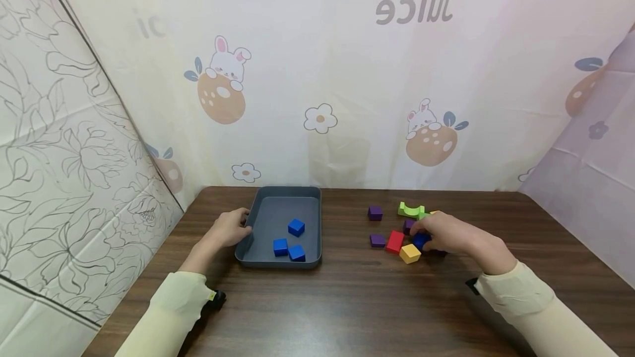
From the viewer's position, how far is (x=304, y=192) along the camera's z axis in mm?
694

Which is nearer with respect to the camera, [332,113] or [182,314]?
[182,314]

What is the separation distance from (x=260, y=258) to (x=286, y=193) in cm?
23.3

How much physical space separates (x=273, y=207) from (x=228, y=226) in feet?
0.63

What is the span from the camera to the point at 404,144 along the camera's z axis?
63.1 centimetres

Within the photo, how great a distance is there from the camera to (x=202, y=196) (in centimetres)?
72.7

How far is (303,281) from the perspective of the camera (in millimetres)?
478

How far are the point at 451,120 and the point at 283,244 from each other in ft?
1.72

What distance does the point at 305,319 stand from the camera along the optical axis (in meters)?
0.42

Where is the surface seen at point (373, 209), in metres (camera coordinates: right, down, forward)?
(0.170, 0.089, 0.615)

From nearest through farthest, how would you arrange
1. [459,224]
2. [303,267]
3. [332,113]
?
[459,224] → [303,267] → [332,113]

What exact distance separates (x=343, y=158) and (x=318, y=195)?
142 millimetres

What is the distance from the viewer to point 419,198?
663 millimetres

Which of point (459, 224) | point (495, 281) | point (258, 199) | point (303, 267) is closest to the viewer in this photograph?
point (495, 281)

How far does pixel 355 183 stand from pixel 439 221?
0.29 meters

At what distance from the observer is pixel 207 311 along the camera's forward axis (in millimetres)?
432

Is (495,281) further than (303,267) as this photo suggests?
No

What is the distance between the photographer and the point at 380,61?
507 mm

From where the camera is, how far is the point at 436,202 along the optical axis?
2.094 feet

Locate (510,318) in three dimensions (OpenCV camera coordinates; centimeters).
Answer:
(30.2, 23.3, 34.8)

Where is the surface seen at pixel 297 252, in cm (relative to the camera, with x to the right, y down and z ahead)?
(-2.5, 17.8, 50.4)

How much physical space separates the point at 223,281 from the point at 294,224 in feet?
0.66
